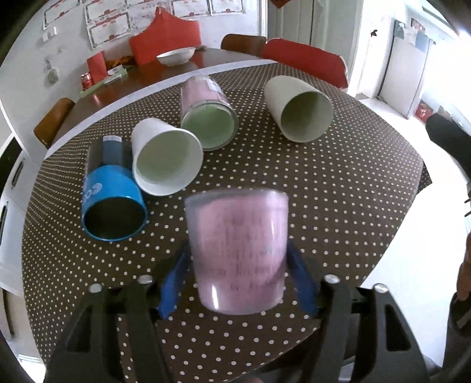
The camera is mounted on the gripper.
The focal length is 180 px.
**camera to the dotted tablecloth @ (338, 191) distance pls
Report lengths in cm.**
18.6 cm.

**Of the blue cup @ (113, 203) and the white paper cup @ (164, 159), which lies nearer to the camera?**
The blue cup.

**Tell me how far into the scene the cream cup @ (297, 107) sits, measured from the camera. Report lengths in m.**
0.239 m.

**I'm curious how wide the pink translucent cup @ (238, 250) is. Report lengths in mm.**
52 mm.

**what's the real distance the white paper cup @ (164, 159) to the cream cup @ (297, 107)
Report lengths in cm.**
20.2 cm.

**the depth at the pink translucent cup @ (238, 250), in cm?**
8.2 cm.

